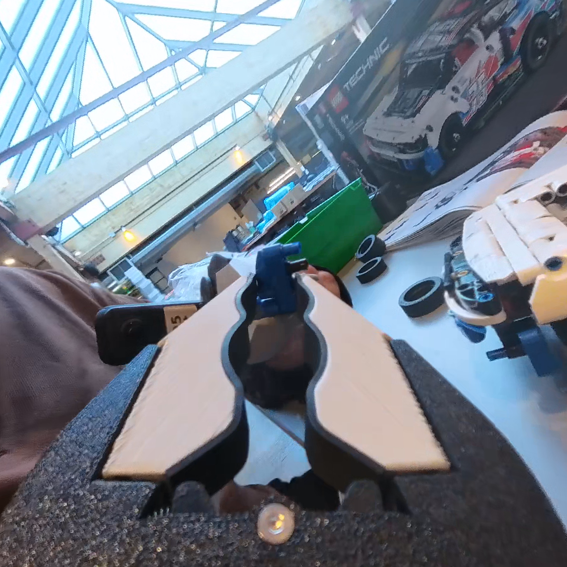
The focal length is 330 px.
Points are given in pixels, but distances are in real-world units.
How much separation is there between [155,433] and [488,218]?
206 millimetres

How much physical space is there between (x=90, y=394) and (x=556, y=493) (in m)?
0.286

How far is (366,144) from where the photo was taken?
688mm

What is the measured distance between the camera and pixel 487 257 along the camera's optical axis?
0.159 m

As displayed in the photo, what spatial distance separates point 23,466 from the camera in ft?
0.602

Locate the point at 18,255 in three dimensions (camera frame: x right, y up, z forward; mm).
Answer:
(-3594, 356, 4484)

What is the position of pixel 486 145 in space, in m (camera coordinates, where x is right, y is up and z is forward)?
(0.302, 0.202, 0.522)

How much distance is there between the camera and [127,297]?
1.404 ft

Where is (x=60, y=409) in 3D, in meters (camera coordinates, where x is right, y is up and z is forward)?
(-0.160, -0.091, 0.228)

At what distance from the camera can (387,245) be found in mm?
501

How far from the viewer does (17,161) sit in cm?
489.7

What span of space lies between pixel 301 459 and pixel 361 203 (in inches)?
19.38

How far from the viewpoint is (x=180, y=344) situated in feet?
0.305

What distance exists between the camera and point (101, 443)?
0.064 meters

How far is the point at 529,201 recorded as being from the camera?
187 mm
